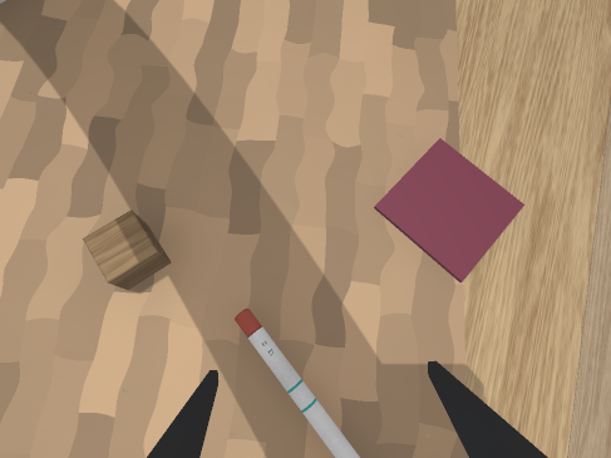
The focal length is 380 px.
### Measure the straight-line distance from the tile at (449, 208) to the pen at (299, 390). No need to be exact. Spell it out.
Fifteen centimetres.

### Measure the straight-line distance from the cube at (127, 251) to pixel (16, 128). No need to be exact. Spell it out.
Fourteen centimetres.

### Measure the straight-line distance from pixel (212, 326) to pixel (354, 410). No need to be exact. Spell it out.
Ten centimetres.

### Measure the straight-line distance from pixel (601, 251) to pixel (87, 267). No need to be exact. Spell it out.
One hundred nine centimetres.

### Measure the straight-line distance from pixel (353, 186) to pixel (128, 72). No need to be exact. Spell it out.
Nineteen centimetres.

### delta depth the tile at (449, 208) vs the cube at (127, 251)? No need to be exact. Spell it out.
Five centimetres.

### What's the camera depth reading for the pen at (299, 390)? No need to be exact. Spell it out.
Twenty-two centimetres.

